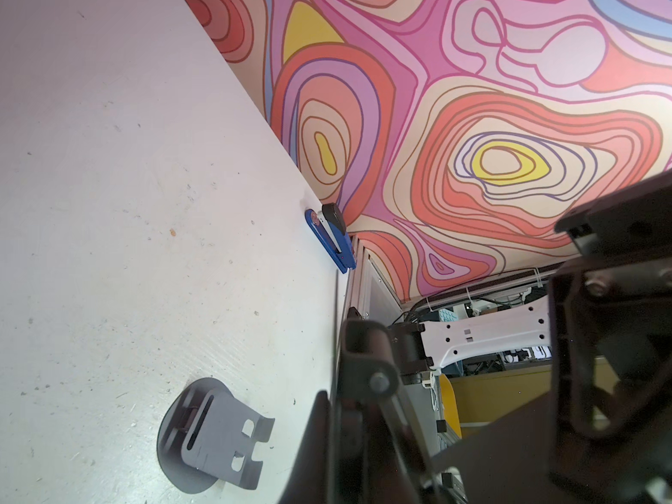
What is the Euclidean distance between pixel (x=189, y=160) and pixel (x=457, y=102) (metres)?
0.459
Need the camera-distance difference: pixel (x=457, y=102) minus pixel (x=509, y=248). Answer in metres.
-0.186
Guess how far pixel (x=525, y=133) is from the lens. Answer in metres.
0.537
